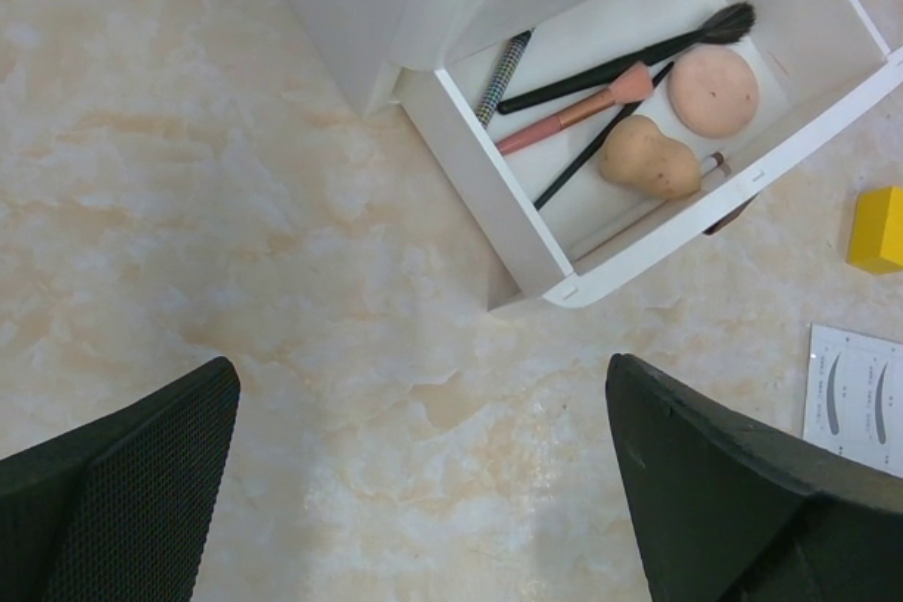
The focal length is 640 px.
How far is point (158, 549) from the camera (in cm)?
10.4
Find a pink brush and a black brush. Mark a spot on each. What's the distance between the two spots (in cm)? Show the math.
Pink brush: pixel (629, 89), depth ~ 37.0 cm
Black brush: pixel (729, 24), depth ~ 38.6 cm
Difference across the image ~ 8.1 cm
Depth difference = 38.6 - 37.0 = 1.6 cm
Total distance = sqrt(difference across the image**2 + depth difference**2) = sqrt(8.1**2 + 1.6**2) = 8.3 cm
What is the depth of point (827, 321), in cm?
40.8
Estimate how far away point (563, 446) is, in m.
0.359
